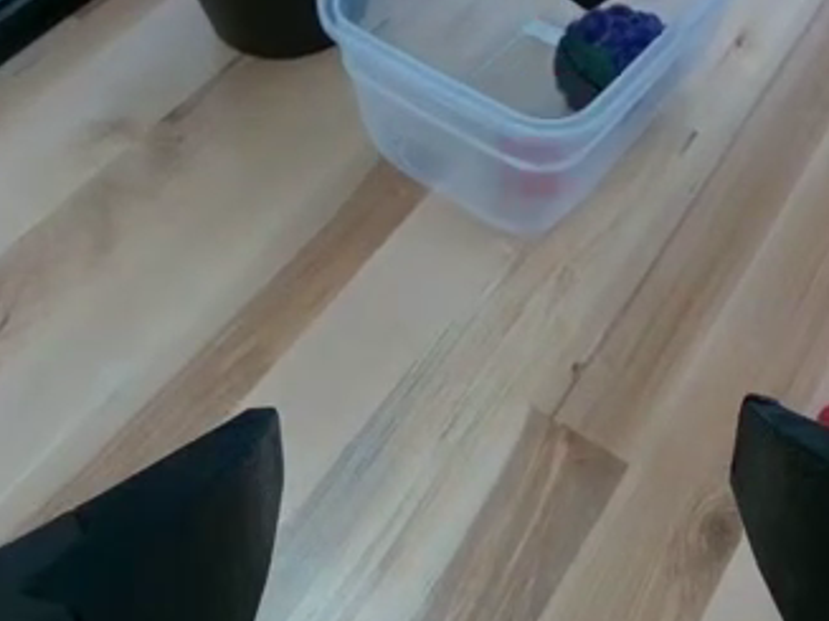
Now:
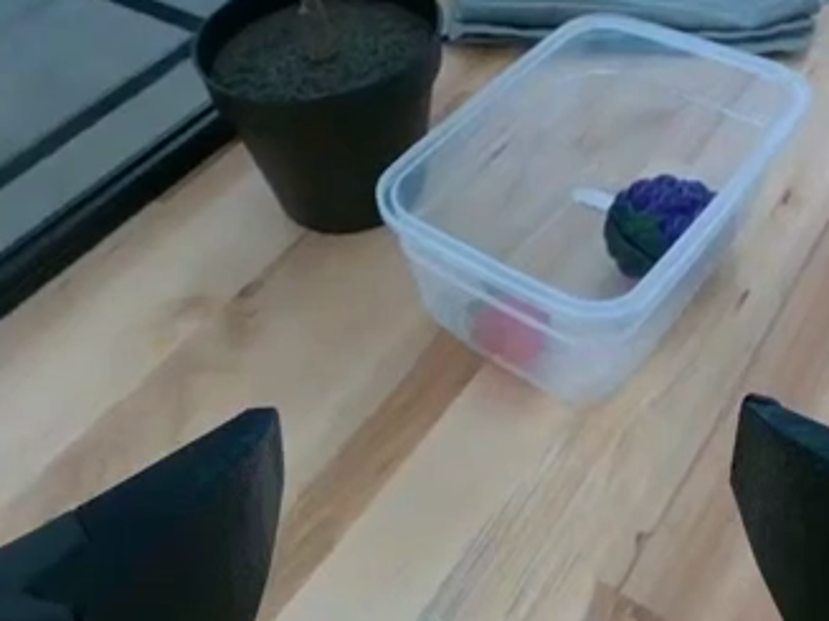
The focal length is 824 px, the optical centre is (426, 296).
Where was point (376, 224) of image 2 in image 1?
[316, 46]
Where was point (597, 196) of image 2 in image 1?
[547, 29]
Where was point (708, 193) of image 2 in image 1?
[662, 25]
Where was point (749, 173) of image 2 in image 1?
[704, 9]
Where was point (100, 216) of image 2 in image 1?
[11, 28]
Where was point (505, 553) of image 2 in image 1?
[442, 380]
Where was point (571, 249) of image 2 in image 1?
[520, 82]
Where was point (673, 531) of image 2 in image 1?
[608, 361]
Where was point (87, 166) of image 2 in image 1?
hidden
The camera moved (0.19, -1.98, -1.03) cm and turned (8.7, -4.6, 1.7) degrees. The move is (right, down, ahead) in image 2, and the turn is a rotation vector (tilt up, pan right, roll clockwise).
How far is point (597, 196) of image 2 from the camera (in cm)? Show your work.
Same point in image 1: (547, 29)
Lens distortion: small
Corrected for the turn = (547, 29) rotated by (-8.7, 4.6, -1.7) degrees = (604, 155)
Shift in y = 155 - 196 = -41 px
Pixels from centre = 155 - 296 = -141 px
Depth = (focal length * move down - pixels from centre * move ahead) / shift = (824 * (-1.98) - (-141) * (-1.03)) / (-41) = (-1631.52 - 145.23) / (-41) = -1776.75 / (-41) = 43.3 cm
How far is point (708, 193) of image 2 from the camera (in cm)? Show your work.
Same point in image 1: (662, 25)
Lens distortion: small
Corrected for the turn = (662, 25) rotated by (-8.7, 4.6, -1.7) degrees = (719, 145)
Shift in y = 145 - 193 = -48 px
Pixels from centre = 145 - 296 = -151 px
Depth = (focal length * move down - pixels from centre * move ahead) / shift = (824 * (-1.98) - (-151) * (-1.03)) / (-48) = (-1631.52 - 155.53) / (-48) = -1787.05 / (-48) = 37.2 cm
